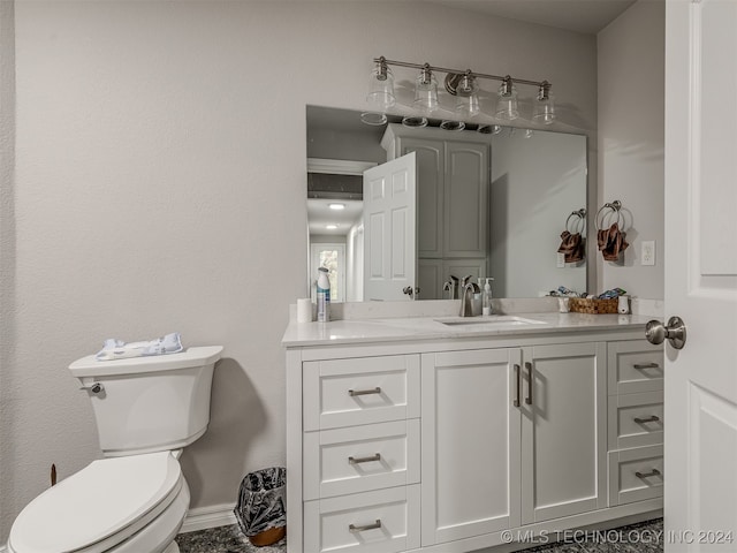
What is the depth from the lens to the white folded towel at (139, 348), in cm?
147.7
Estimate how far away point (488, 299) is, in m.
1.95
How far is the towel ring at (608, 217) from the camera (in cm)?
209.6
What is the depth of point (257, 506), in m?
1.59
